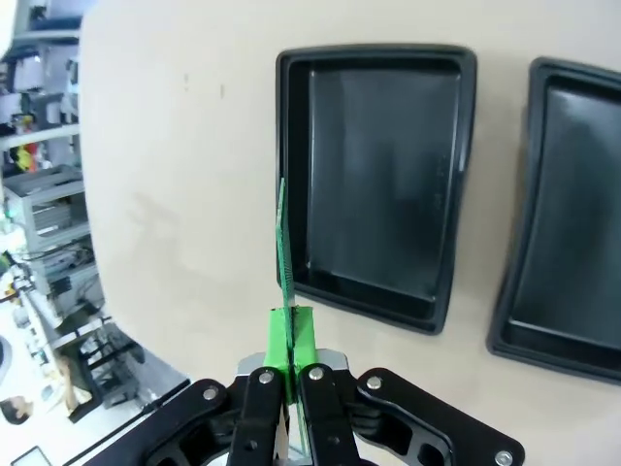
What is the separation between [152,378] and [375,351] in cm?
289.1

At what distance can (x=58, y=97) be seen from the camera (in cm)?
191.2

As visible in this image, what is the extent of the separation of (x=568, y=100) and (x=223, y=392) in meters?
0.238

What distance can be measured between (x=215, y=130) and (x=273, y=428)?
300mm

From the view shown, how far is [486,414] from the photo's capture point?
254mm

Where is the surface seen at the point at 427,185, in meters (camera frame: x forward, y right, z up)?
(0.232, 0.080, 0.037)

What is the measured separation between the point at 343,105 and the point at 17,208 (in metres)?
2.080

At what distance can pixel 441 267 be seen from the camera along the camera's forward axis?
0.240 meters

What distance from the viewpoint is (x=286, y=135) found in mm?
247

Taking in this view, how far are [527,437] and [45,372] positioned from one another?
2.310m

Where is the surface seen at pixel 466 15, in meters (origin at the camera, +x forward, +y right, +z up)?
(0.183, 0.102, 0.148)

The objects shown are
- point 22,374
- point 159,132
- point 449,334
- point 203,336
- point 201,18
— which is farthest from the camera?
point 22,374

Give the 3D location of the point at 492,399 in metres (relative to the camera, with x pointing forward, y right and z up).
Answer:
(0.247, 0.152, -0.134)

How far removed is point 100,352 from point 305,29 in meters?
3.256

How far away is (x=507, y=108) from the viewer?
18.9cm

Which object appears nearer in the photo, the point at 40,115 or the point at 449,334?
the point at 449,334

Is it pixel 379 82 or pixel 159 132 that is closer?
pixel 379 82

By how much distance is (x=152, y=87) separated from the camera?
1.173 feet

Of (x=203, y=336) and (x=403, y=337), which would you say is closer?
(x=403, y=337)

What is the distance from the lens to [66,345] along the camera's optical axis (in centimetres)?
203.3

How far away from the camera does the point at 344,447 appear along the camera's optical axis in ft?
0.245

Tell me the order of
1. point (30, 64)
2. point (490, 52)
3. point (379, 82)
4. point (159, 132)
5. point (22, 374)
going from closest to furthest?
point (490, 52) → point (379, 82) → point (159, 132) → point (22, 374) → point (30, 64)

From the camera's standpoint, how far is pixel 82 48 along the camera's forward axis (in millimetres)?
433
